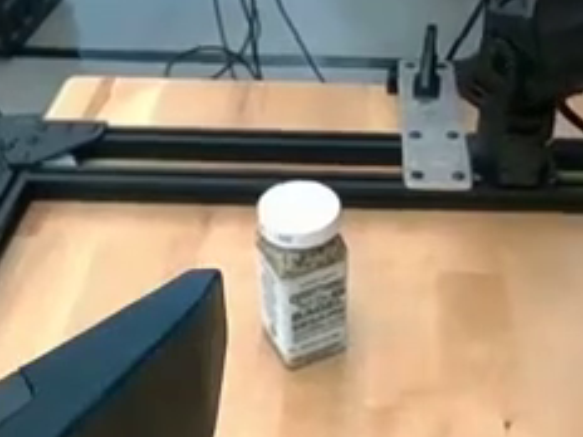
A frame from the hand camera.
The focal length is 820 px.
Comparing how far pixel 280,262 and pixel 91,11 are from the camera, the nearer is pixel 280,262.
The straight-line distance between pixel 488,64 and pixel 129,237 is 28 cm.
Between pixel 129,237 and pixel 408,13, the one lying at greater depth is pixel 408,13.
